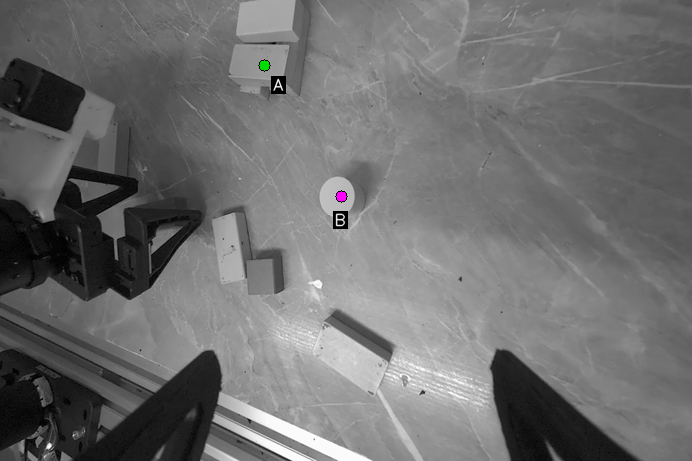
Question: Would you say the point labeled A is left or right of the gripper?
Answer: Left

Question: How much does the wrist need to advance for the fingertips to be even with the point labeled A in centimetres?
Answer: 21 cm

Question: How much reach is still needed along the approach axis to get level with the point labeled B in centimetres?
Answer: 13 cm

